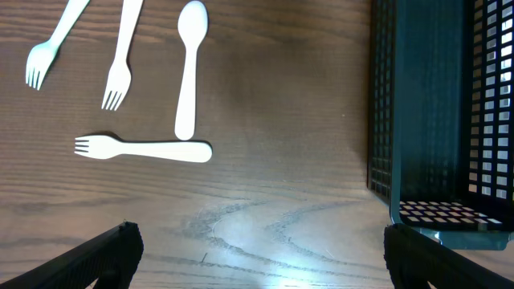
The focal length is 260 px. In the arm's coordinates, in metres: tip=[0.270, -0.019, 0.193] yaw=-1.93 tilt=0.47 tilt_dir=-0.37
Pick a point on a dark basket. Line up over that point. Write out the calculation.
Dark basket: at (442, 128)
Where the gripper would land: (256, 177)
Offset right in the picture ≈ 0.211 m
Offset up in the picture ≈ 0.057 m
Picture right, in the arm's axes = (cos(yaw), sin(yaw)) = (cos(-1.93), sin(-1.93)) = (-0.352, -0.936)
Picture up, in the arm's axes = (-sin(yaw), cos(yaw)) = (0.936, -0.352)
Move = offset right * picture right + offset up * picture up = 0.211 * (-0.352, -0.936) + 0.057 * (0.936, -0.352) = (-0.021, -0.218) m
New position = tip + move = (0.270, -0.019) + (-0.021, -0.218) = (0.249, -0.237) m
Distance to move = sqrt((-0.021)^2 + (-0.218)^2) = 0.219 m
Lined up before moving (within 0.02 m)? 0.219 >= 0.02, so no
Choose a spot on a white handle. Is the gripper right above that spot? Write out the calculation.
White handle: at (193, 152)
Where the gripper would land: (256, 177)
Offset right in the picture ≈ -0.073 m
Offset up in the picture ≈ 0.028 m
Picture right, in the arm's axes = (cos(yaw), sin(yaw)) = (cos(-1.93), sin(-1.93)) = (-0.352, -0.936)
Picture up, in the arm's axes = (-sin(yaw), cos(yaw)) = (0.936, -0.352)
Move = offset right * picture right + offset up * picture up = -0.073 * (-0.352, -0.936) + 0.028 * (0.936, -0.352) = (0.052, 0.058) m
New position = tip + move = (0.270, -0.019) + (0.052, 0.058) = (0.322, 0.039) m
Distance to move = sqrt(0.052^2 + 0.058^2) = 0.078 m
Lined up (within 0.02 m)? 0.078 >= 0.02, so no
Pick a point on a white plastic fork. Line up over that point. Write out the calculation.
White plastic fork: at (120, 77)
Where the gripper would land: (256, 177)
Offset right in the picture ≈ -0.158 m
Offset up in the picture ≈ 0.114 m
Picture right, in the arm's axes = (cos(yaw), sin(yaw)) = (cos(-1.93), sin(-1.93)) = (-0.352, -0.936)
Picture up, in the arm's axes = (-sin(yaw), cos(yaw)) = (0.936, -0.352)
Move = offset right * picture right + offset up * picture up = -0.158 * (-0.352, -0.936) + 0.114 * (0.936, -0.352) = (0.162, 0.108) m
New position = tip + move = (0.270, -0.019) + (0.162, 0.108) = (0.432, 0.089) m
Distance to move = sqrt(0.162^2 + 0.108^2) = 0.195 m
Lined up before moving (within 0.02 m)? 0.195 >= 0.02, so no
